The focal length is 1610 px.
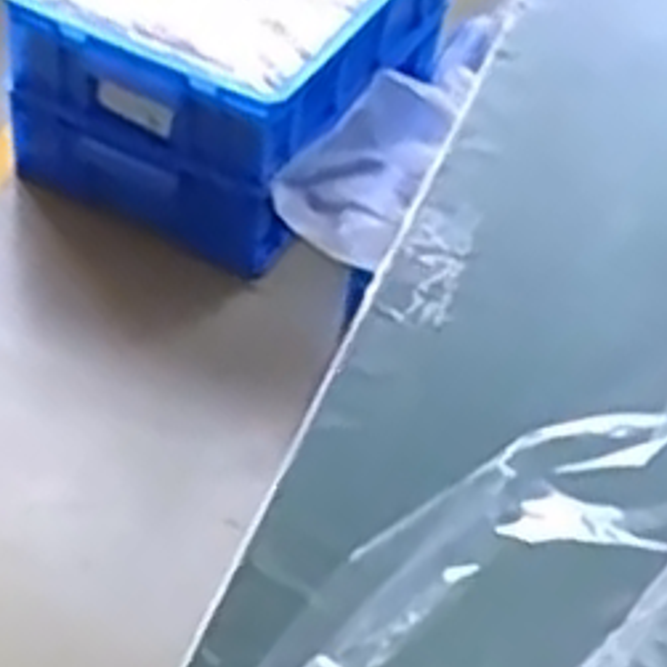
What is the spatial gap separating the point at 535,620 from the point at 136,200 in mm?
1318

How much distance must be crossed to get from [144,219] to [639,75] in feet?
3.703

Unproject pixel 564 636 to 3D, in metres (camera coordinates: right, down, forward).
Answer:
(0.047, 0.062, 0.332)

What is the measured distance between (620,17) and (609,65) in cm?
3.5

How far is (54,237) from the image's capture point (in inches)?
65.49

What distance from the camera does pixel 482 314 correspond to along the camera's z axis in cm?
45.1

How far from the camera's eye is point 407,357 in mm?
432

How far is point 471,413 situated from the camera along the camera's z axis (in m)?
0.416

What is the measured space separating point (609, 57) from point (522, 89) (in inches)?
1.53

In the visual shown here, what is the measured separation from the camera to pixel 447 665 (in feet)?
1.065

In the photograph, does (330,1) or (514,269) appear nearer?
(514,269)

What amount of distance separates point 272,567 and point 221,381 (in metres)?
1.160

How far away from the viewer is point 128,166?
1.591m

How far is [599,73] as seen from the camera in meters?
0.545

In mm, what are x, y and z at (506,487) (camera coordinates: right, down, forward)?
(37, 33, 349)

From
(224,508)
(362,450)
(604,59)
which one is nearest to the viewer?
(362,450)

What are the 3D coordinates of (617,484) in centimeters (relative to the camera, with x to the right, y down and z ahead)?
(6.1, 3.3, 35.4)

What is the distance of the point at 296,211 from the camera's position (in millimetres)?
1502

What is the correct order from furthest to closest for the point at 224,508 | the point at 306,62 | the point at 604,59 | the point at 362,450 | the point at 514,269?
1. the point at 306,62
2. the point at 224,508
3. the point at 604,59
4. the point at 514,269
5. the point at 362,450

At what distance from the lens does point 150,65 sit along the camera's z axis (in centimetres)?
152.3

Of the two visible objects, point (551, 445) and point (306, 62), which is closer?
point (551, 445)

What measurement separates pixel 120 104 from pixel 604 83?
1065 millimetres

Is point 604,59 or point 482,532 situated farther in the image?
point 604,59
